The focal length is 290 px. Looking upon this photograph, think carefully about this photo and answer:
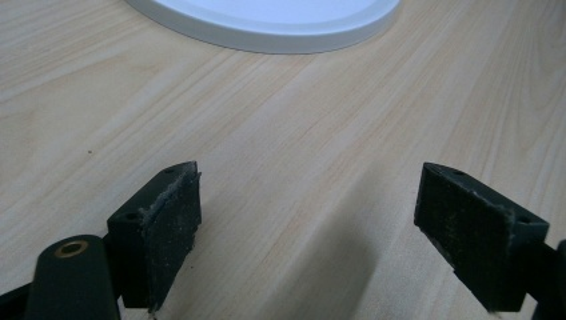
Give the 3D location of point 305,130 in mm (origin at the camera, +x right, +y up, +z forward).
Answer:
(10, 15, 139)

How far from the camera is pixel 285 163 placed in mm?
129

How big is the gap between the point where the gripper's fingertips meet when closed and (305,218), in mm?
17

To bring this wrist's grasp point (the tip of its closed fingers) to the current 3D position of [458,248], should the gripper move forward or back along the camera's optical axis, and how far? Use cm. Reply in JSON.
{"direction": "back", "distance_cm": 3.8}

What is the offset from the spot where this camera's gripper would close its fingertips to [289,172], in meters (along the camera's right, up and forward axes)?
(-0.007, 0.002, 0.013)

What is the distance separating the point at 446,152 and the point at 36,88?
0.638ft

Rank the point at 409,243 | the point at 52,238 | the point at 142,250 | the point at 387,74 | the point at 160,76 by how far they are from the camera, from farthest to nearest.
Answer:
1. the point at 387,74
2. the point at 160,76
3. the point at 409,243
4. the point at 52,238
5. the point at 142,250

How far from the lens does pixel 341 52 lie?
0.17m

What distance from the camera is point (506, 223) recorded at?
62 mm

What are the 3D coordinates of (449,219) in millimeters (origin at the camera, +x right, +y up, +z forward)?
(44, -16, 77)

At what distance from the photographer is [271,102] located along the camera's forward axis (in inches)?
5.68

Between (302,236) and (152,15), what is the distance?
0.459 feet

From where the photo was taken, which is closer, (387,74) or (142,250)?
(142,250)

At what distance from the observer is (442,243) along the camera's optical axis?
0.08 m

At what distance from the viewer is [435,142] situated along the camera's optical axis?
0.15 m

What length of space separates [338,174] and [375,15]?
110 millimetres

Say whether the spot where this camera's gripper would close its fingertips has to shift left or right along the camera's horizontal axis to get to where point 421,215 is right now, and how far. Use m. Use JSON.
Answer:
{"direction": "right", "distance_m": 0.032}

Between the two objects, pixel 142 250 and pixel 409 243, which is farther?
pixel 409 243

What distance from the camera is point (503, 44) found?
207mm

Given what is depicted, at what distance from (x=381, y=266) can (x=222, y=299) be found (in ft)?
0.20

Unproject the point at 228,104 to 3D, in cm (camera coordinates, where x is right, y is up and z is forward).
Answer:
(-2.6, 2.7, 13.9)

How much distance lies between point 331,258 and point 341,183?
1.30 inches

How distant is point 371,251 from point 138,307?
0.280ft

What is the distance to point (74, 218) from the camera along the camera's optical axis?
0.338ft

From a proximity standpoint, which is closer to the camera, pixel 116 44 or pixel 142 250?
pixel 142 250

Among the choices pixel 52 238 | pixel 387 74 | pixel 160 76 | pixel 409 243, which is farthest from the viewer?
pixel 387 74

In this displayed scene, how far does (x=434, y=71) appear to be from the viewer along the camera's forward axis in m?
0.18
